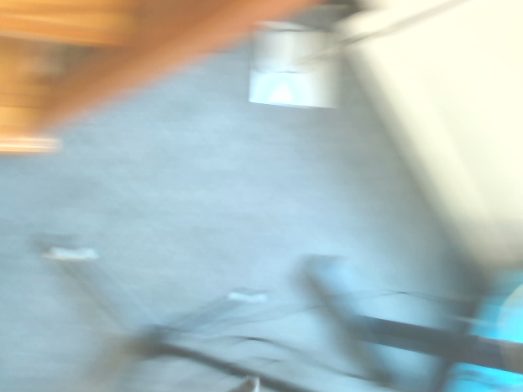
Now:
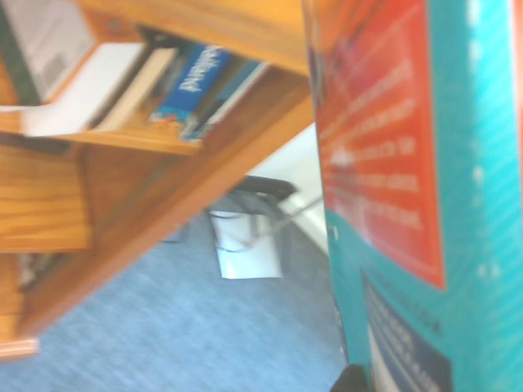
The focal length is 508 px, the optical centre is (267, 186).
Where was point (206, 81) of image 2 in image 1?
out of view
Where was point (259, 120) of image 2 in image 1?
out of view
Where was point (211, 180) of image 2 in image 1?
out of view
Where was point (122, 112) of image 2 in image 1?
out of view
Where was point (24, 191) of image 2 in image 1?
out of view
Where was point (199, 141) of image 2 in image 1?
out of view
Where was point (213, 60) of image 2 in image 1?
out of view
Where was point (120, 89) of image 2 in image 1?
out of view
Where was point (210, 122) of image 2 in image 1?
out of view
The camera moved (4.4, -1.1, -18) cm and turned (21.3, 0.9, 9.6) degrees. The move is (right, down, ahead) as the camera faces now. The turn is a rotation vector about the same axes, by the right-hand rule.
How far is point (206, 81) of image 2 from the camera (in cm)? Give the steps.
In image 1: out of view, so can't triangulate
Depth by eye ≈ 48.9 cm
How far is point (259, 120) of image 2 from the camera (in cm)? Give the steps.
In image 1: out of view, so can't triangulate
Depth by eye ≈ 47.7 cm
